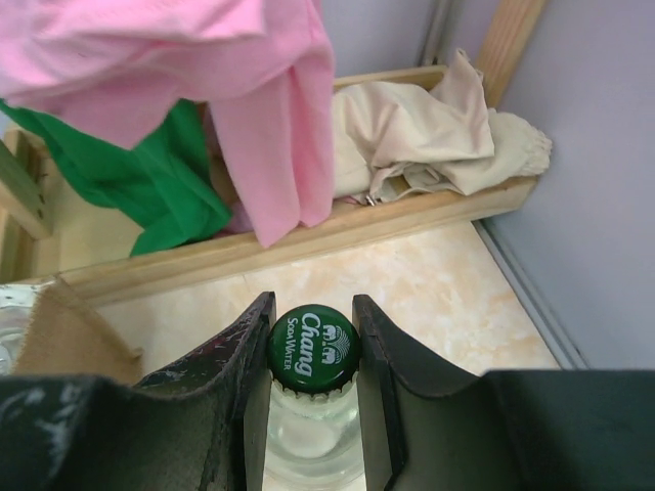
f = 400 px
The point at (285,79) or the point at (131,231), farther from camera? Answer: The point at (131,231), by depth.
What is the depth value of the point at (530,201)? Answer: About 47.3 cm from the camera.
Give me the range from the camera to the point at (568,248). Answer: 43.4 cm.
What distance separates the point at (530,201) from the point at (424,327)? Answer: Straight line: 21.1 cm.
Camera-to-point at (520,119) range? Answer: Depth: 40.9 cm.
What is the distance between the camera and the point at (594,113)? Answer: The camera is 36.8 cm from the point at (594,113).
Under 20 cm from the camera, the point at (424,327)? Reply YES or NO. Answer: NO.
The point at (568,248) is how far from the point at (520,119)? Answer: The distance is about 15.0 cm.
